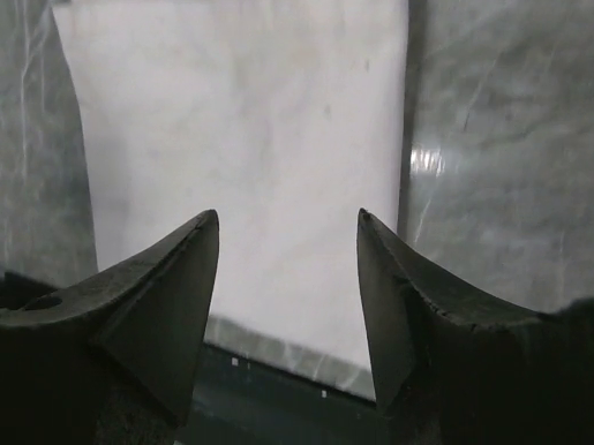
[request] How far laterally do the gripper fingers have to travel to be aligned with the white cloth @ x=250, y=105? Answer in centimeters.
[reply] left by 2.6
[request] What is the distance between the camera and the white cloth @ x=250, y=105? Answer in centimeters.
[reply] 26.5
